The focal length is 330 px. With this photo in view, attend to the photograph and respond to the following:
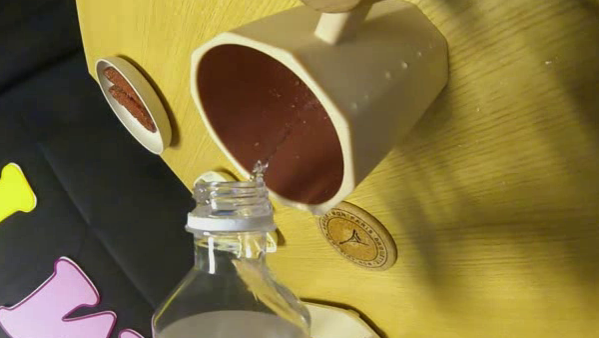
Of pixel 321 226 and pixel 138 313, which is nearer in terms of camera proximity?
pixel 321 226

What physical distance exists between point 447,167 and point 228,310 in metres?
0.168

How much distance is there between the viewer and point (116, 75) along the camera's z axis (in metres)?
0.486

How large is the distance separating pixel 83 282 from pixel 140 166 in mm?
342

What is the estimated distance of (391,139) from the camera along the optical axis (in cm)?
11.6

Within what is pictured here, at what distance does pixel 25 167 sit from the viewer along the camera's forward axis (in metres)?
0.614

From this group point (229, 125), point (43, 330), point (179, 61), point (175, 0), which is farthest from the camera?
point (43, 330)

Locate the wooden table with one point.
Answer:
(538, 239)

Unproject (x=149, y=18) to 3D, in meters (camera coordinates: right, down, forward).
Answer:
(-0.178, -0.232, 0.351)

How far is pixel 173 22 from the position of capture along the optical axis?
32.6 cm

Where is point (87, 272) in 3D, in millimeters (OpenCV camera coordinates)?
(-457, 250, 569)

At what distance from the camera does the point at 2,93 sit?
0.667m

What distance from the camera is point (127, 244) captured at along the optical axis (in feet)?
2.059

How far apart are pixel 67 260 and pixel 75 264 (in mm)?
23

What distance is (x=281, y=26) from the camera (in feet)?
0.322

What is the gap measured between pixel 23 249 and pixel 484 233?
0.843 metres

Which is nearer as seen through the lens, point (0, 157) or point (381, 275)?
point (381, 275)

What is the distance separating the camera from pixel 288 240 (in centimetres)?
43.9
